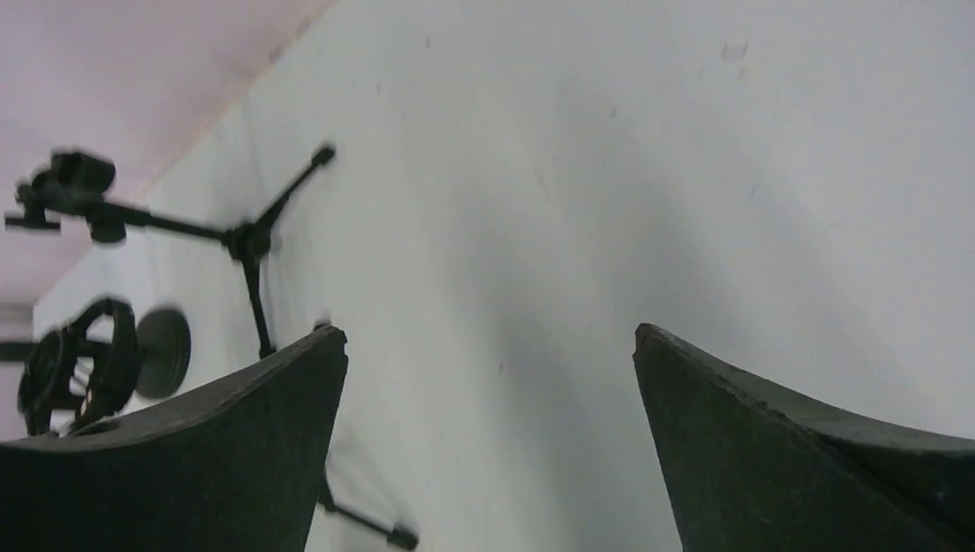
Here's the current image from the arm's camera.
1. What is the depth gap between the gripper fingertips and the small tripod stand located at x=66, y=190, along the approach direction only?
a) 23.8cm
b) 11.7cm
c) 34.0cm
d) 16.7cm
d) 16.7cm
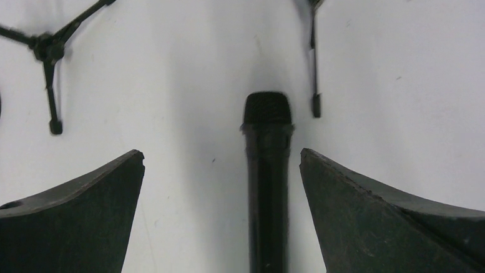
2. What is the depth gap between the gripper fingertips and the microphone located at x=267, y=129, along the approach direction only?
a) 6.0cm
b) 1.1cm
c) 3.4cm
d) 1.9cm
a) 6.0cm
